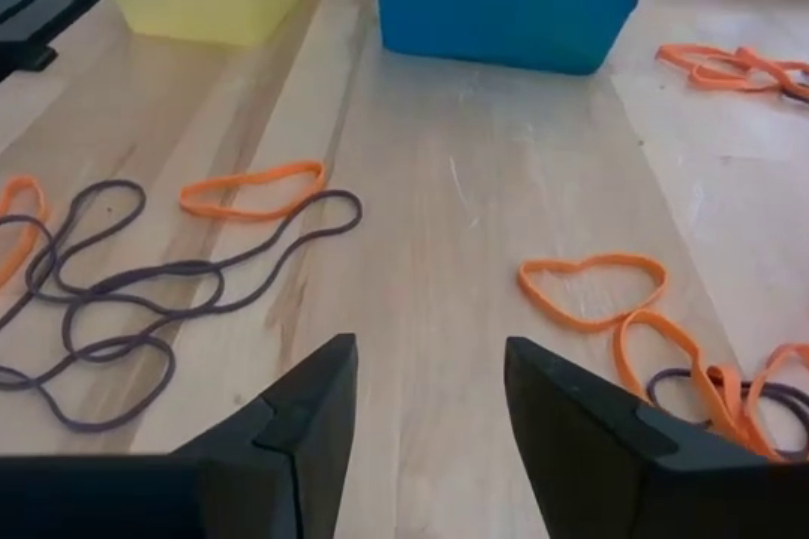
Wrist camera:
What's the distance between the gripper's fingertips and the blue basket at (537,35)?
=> 12.4 inches in a straight line.
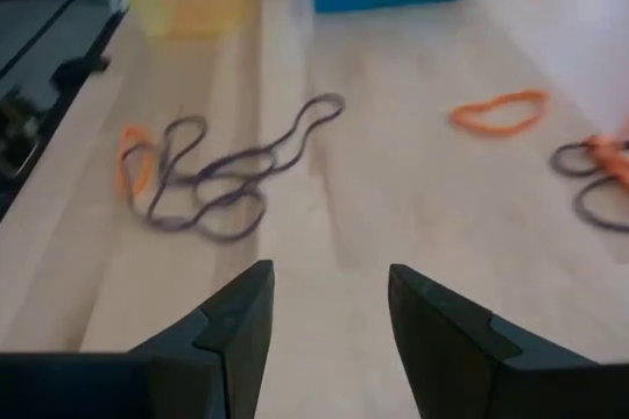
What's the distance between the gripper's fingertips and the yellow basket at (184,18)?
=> 15.8 inches in a straight line.
